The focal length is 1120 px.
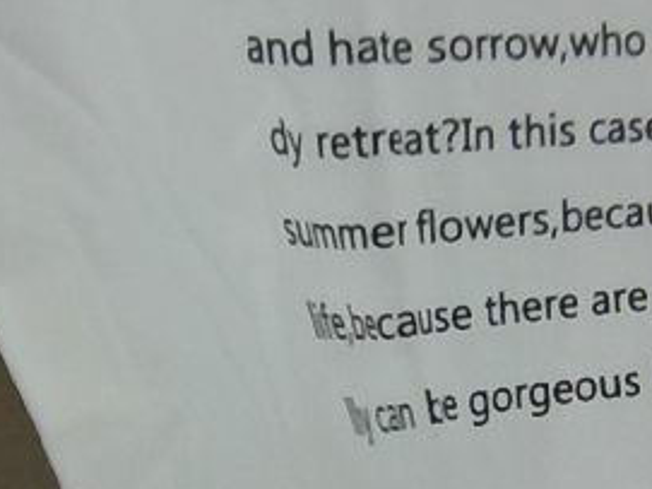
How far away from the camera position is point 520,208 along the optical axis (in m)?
0.277

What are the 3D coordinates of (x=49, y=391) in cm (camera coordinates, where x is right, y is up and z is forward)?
(-5.2, -2.8, 20.6)

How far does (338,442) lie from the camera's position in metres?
0.243

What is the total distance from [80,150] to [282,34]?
5.8 cm

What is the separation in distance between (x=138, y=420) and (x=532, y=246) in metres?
0.114

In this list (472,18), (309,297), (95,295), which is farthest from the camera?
(472,18)

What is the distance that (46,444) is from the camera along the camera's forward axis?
0.662 ft

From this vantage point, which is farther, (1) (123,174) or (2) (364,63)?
(2) (364,63)

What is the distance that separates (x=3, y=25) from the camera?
22.0 centimetres

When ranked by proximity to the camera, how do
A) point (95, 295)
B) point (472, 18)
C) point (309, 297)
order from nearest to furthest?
point (95, 295)
point (309, 297)
point (472, 18)

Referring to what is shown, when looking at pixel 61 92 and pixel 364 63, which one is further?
pixel 364 63

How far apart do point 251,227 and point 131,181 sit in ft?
0.102

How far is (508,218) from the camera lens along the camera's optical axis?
0.276 m

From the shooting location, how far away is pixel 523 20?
277mm

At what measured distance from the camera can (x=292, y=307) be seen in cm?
24.6

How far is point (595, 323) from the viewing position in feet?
0.934

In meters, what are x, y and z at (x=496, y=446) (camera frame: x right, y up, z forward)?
(0.040, -0.048, 0.271)

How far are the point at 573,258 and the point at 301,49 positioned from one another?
0.085 m

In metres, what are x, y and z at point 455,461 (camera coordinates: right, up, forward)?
(0.030, -0.051, 0.264)

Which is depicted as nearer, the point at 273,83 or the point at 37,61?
the point at 37,61

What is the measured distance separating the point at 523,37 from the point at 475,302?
6.4 cm

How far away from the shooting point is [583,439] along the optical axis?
28.2 cm

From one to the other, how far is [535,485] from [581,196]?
0.071 m
